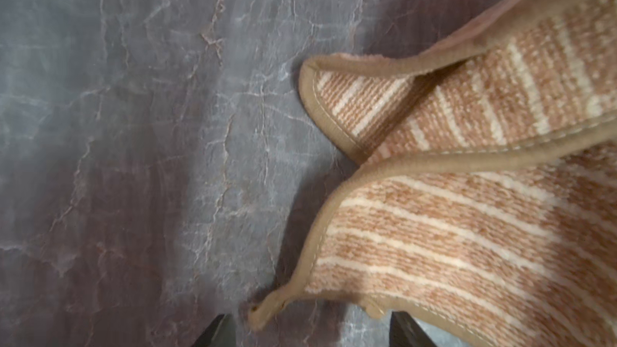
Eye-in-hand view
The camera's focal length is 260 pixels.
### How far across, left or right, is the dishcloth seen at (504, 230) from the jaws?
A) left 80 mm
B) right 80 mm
B)

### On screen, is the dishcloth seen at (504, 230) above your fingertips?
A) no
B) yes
B)

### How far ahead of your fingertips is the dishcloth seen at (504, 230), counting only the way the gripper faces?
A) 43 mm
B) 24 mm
B)

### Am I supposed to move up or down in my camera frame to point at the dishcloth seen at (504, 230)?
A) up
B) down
A)

